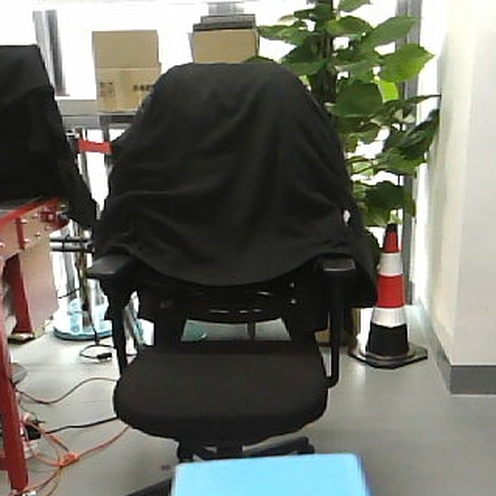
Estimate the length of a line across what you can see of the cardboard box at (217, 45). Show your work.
Actual span ≈ 21.9 cm
Opposite edges: (192, 45), (257, 45)
Span in the image = 257 - 192 = 65 px
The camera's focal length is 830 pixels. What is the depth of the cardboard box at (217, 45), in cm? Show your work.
Distance = focal length · actual span / span in the image = 830 · 21.9 / 65 = 279.6 cm
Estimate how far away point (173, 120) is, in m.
1.965
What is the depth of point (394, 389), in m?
2.717
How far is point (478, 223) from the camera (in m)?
2.436
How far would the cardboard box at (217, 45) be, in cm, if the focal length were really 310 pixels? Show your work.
Distance = focal length · actual span / span in the image = 310 · 21.9 / 65 = 104.4 cm
